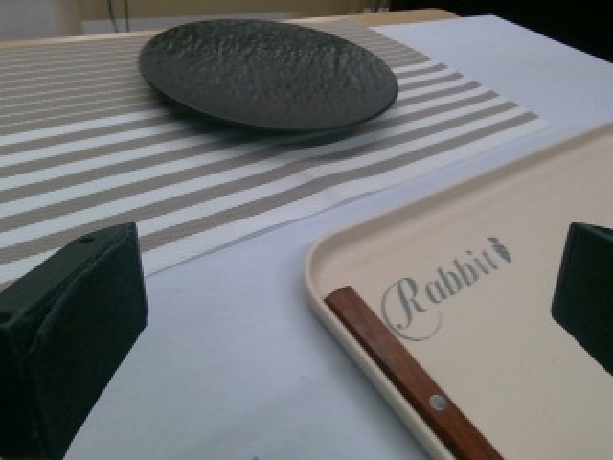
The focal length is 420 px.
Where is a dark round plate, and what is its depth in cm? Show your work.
Location: (263, 73)
Endpoints: (139, 57), (395, 93)
Size in pixels = sqrt((395 - 139)^2 + (93 - 57)^2) = 259 px
Actual size ≈ 20.1 cm
Depth = focal length * actual size / size in pixels = 420 * 20.1 / 259 = 32.6 cm
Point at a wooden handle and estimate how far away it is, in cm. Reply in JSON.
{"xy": [454, 430], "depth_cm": 14.9}
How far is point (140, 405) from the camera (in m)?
0.154
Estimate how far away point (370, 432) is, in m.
0.158
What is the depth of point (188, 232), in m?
0.220
